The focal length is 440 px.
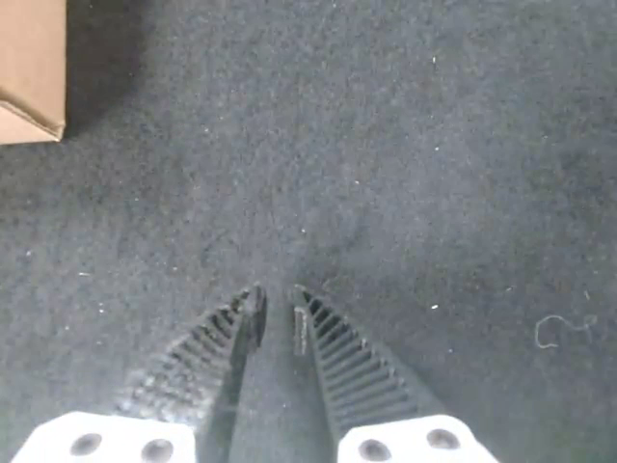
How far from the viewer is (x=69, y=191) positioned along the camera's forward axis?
0.15 m

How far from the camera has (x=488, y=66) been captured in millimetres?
149

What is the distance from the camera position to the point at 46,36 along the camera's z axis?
0.471ft

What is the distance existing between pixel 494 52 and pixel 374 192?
0.06 m

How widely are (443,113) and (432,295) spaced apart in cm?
6.1

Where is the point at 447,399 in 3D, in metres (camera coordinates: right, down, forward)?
(0.047, 0.056, 0.142)

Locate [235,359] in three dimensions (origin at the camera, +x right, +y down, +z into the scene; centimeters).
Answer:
(-1.6, 3.1, 10.2)

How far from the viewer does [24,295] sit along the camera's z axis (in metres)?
0.15

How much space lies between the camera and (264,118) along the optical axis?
152mm

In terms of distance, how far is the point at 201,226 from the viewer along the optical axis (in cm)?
15.0

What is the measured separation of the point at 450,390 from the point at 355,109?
0.10 metres

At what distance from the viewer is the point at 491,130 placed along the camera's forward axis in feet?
0.48

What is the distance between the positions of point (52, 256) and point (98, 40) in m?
0.08

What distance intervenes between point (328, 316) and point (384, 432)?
0.04 m

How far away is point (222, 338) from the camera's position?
0.10 meters

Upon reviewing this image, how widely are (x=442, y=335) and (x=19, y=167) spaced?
0.16 meters

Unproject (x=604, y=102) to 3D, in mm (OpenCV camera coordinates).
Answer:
(101, -41, 146)

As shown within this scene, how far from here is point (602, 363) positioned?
140mm
